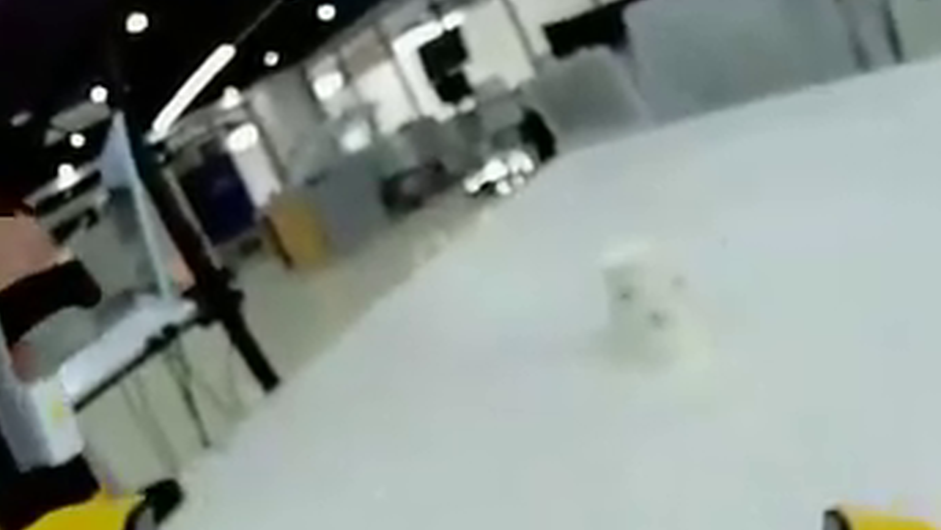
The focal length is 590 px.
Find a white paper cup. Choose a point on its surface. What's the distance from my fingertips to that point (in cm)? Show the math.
Where the fingertips would meet: at (529, 495), depth ≈ 12.8 cm
White paper cup: at (651, 317), depth ≈ 38.9 cm
Forward = object depth − fingertip depth = 38.9 − 12.8 = 26.1 cm
Right of the fingertips ≈ 10.6 cm
Down from the fingertips ≈ -1.4 cm
Straight-line distance = √(forward² + right² + down²) = √(26.1² + 10.6² + (-1.4)²) = 28.2 cm
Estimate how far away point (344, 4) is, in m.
5.293
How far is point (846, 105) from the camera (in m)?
0.750
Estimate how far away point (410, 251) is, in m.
4.360
